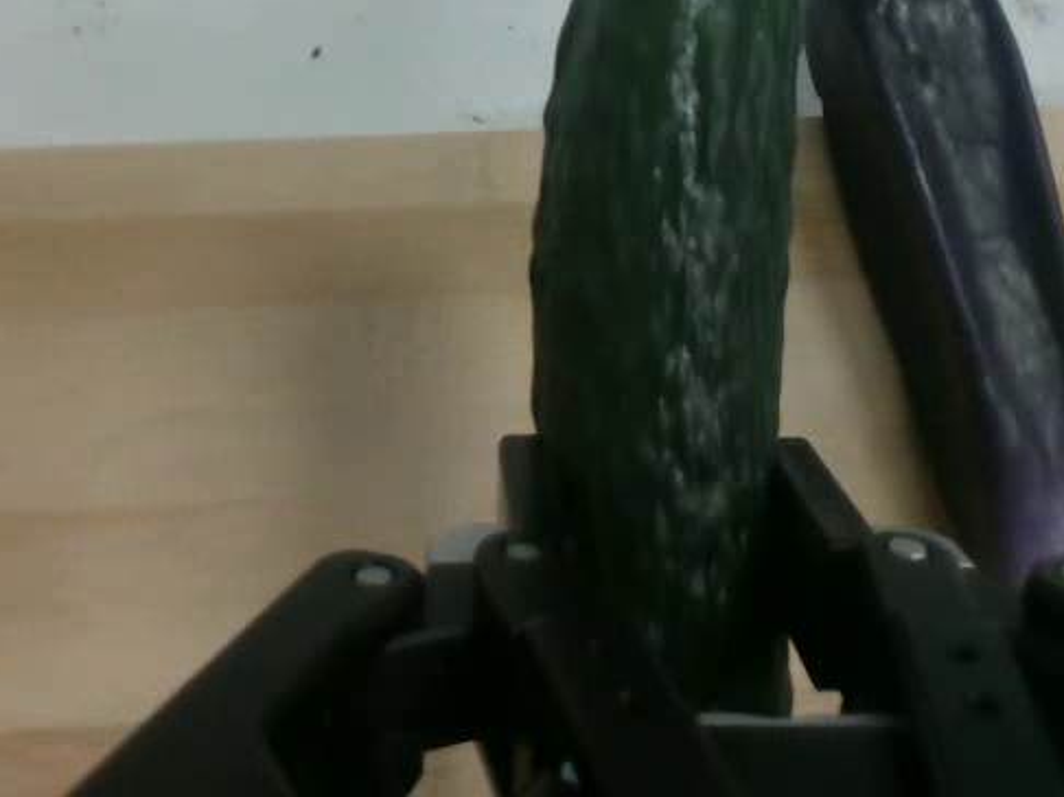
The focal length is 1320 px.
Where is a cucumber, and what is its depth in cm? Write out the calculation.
Pixel: (668, 187)
Endpoints: (532, 231), (786, 248)
Size in the image = sqrt((786 - 532)**2 + (248 - 231)**2) = 255 px
Actual size ~ 3.2 cm
Depth = focal length * actual size / size in the image = 1320 * 3.2 / 255 = 16.6 cm
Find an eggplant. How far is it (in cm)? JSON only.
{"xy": [964, 230], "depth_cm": 31.0}
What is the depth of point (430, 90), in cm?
35.9
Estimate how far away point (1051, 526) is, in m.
0.29
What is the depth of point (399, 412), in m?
0.32
